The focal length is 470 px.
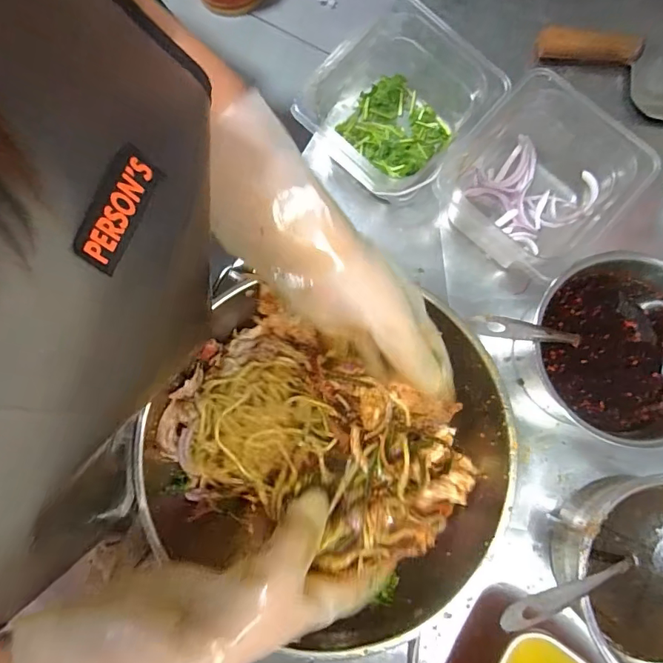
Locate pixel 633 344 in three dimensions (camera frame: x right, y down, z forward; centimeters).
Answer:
(30.4, 1.2, 46.4)

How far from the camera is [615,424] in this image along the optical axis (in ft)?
1.483

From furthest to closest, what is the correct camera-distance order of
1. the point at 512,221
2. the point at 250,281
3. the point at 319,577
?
1. the point at 512,221
2. the point at 250,281
3. the point at 319,577

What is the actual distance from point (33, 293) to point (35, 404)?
5.3 cm

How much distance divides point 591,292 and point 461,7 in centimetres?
40.8

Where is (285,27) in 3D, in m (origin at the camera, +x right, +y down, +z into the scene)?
(-0.151, -1.006, 1.494)

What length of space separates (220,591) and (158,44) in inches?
13.19

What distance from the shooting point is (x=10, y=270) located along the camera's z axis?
0.647 feet

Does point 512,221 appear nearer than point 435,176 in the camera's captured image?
No

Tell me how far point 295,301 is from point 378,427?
13.4cm

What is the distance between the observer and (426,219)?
21.07 inches

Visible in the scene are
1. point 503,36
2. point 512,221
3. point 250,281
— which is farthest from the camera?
point 503,36

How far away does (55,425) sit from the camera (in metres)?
0.233

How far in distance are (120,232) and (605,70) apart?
0.632 meters

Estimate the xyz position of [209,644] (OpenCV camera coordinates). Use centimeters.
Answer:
(-7.6, 19.5, 30.2)

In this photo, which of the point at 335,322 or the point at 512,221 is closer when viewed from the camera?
the point at 335,322

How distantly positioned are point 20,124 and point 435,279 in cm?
42.2

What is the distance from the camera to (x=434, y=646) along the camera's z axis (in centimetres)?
47.5

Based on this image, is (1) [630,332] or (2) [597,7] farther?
(2) [597,7]

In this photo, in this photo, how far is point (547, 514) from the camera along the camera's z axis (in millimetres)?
499

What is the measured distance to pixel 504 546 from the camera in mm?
499

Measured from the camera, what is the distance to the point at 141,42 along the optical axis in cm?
22.8

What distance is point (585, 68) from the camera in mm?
572
